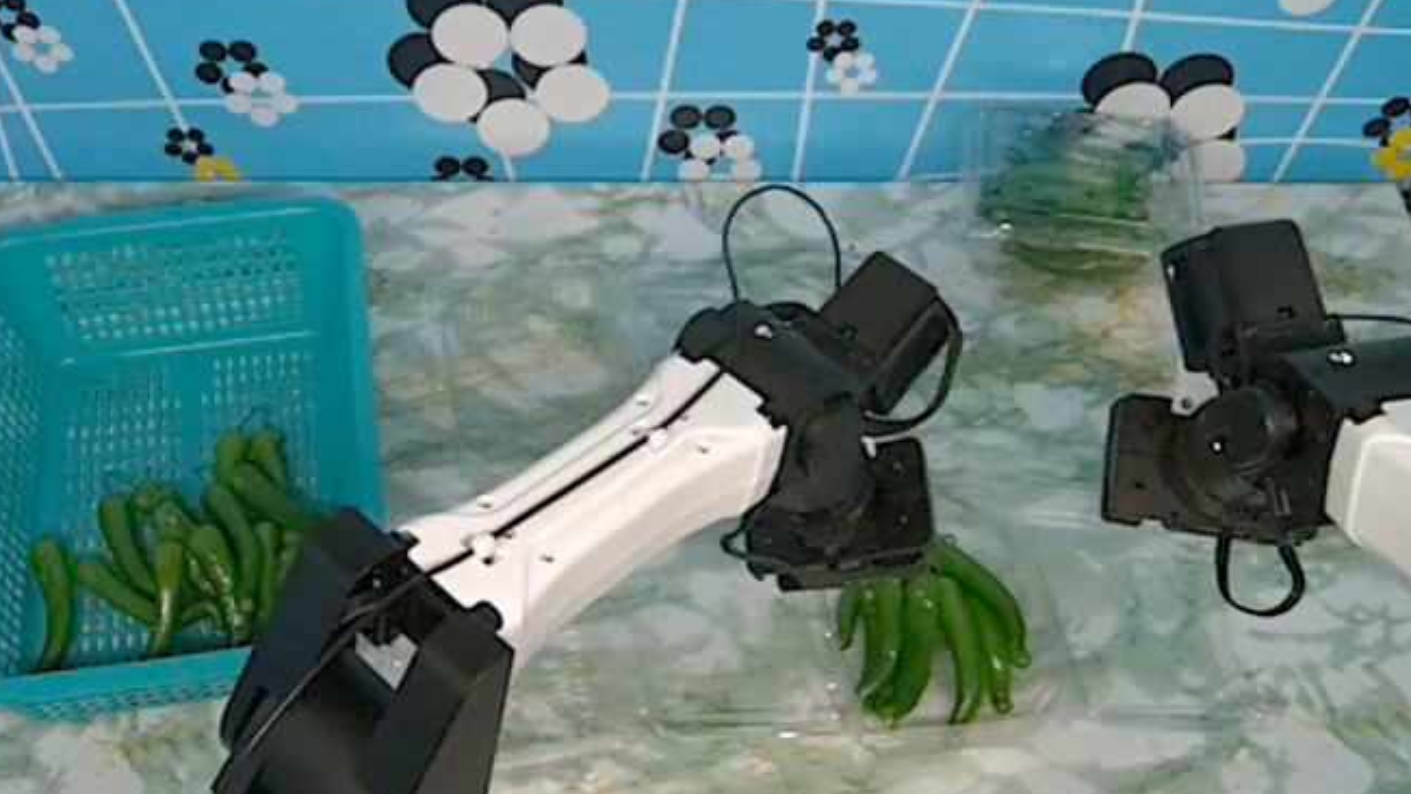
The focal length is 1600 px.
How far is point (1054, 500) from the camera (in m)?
1.062
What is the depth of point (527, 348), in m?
1.135
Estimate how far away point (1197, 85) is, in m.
1.197
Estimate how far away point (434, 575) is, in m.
0.589
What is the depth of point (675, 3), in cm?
114.7
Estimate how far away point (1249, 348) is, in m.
0.715
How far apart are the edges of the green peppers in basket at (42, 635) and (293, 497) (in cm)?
17.2
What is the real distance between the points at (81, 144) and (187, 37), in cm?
14.7
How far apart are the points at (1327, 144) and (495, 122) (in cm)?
63.6
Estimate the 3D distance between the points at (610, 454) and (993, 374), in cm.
54.4
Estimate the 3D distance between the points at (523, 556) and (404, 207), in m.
0.652
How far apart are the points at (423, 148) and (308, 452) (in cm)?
27.5
